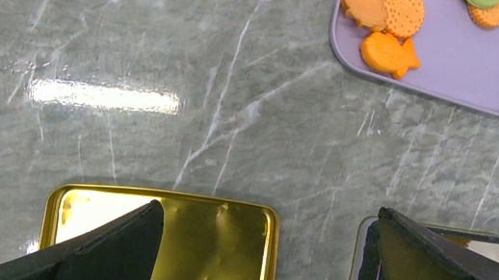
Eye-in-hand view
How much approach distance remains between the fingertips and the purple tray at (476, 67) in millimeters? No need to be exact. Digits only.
239
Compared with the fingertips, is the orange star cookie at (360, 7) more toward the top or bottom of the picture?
top
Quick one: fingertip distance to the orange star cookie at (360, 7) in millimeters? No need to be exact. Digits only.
238
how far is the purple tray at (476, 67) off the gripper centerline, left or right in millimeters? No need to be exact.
right by 196
